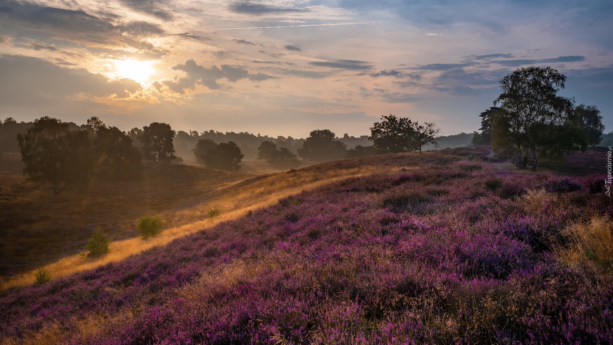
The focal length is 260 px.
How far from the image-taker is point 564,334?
2055mm

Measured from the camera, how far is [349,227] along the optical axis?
695 centimetres

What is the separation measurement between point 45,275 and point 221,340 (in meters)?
14.5

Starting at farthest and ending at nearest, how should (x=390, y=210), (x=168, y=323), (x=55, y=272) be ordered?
(x=55, y=272) > (x=390, y=210) > (x=168, y=323)

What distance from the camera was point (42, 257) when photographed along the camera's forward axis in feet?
68.0

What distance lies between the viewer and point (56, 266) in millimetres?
16609

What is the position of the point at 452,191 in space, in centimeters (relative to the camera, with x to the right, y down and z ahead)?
(521, 68, 938)

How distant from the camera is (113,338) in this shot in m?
3.71

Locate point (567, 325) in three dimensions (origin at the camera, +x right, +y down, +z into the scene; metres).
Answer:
(2.15, 1.26, 2.17)

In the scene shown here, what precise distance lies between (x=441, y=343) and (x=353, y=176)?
54.0 ft

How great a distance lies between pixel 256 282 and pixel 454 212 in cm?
524

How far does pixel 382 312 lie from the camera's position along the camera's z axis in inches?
125

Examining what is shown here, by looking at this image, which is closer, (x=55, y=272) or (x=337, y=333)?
(x=337, y=333)

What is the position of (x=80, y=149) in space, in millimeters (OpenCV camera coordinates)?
(-40637, -4170, 47469)

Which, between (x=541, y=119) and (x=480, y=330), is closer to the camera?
(x=480, y=330)

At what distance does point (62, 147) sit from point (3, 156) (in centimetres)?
3934

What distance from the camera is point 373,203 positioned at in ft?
30.3

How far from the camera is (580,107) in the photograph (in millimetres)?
69062

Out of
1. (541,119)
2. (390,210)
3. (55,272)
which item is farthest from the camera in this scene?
(541,119)

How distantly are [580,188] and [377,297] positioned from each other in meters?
7.99

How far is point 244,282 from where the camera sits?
4.41 m

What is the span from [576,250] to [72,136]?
62.4 metres
